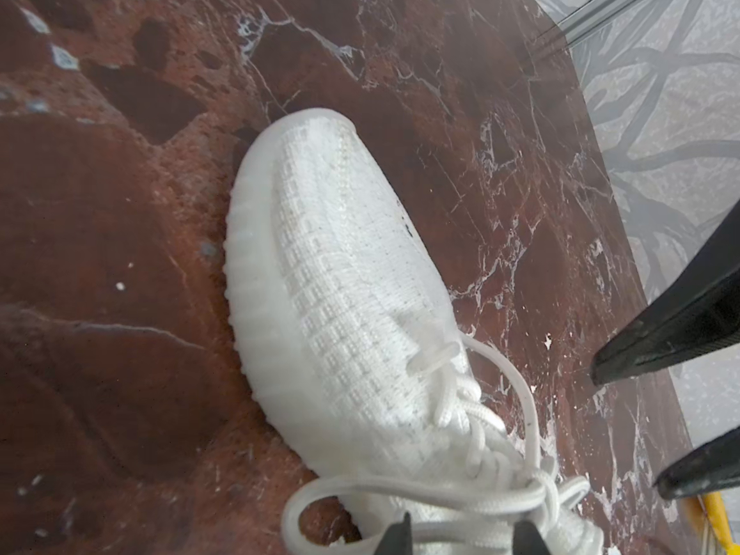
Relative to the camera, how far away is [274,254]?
0.140 m

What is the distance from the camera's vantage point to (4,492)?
0.107m

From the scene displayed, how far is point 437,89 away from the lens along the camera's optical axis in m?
0.296

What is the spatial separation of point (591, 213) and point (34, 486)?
52.9cm

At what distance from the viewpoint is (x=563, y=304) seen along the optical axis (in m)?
0.351

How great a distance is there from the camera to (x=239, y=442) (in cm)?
14.0

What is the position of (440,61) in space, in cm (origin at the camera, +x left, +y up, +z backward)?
(-5.3, 14.4, -31.2)

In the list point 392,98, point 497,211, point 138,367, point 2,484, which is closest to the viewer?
point 2,484

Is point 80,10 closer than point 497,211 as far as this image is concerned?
Yes

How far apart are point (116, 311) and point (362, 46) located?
0.183m

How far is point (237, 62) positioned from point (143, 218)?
7.6 cm

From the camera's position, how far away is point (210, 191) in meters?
0.161

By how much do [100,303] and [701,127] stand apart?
776 millimetres

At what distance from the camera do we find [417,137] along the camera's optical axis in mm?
263

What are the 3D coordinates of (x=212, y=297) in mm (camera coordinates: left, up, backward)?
(47, -6, -150)

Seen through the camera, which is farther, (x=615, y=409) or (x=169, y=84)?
(x=615, y=409)

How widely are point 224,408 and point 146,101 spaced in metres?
0.093

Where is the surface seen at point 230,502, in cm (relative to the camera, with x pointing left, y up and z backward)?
(3.8, -6.1, -13.3)

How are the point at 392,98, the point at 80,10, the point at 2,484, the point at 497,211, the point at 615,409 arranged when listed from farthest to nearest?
the point at 615,409, the point at 497,211, the point at 392,98, the point at 80,10, the point at 2,484

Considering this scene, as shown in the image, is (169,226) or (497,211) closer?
(169,226)

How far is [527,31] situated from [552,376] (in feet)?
1.342

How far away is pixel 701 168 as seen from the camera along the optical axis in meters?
0.593

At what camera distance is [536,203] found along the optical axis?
370 mm
